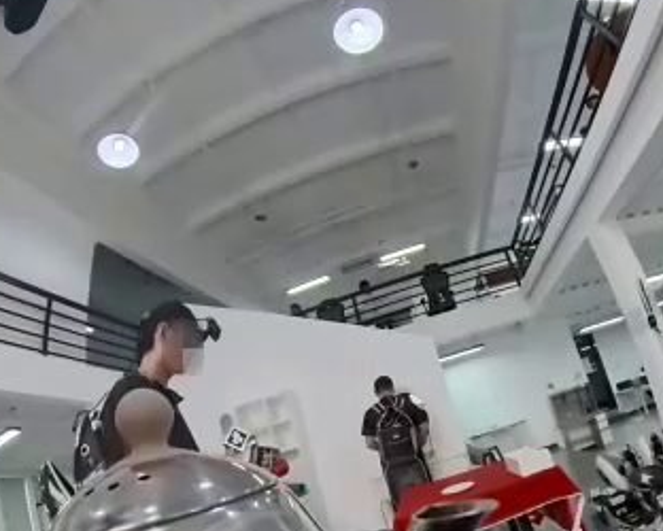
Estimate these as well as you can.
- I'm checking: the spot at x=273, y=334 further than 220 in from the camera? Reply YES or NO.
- NO
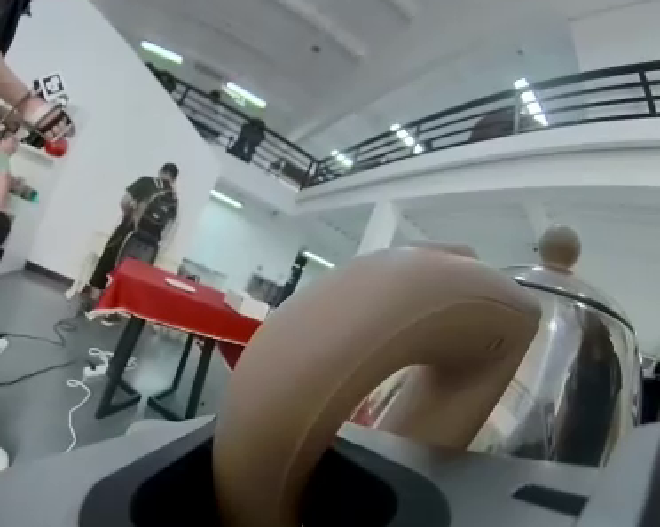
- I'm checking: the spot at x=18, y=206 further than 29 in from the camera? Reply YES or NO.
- YES
